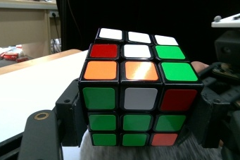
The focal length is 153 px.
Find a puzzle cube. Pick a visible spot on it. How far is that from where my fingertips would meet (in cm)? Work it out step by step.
Where the fingertips would meet: at (132, 93), depth ≈ 11.2 cm
Puzzle cube: at (138, 91), depth ≈ 8.0 cm
Ahead = object depth - fingertip depth = 8.0 - 11.2 = -3.2 cm
Right of the fingertips ≈ 0.0 cm
Down from the fingertips ≈ -0.3 cm
Straight-line distance = √(ahead² + right² + down²) = √((-3.2)² + 0.0² + (-0.3)²) = 3.2 cm
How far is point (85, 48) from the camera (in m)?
1.47
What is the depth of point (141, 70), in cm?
8.4
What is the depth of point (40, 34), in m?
1.61
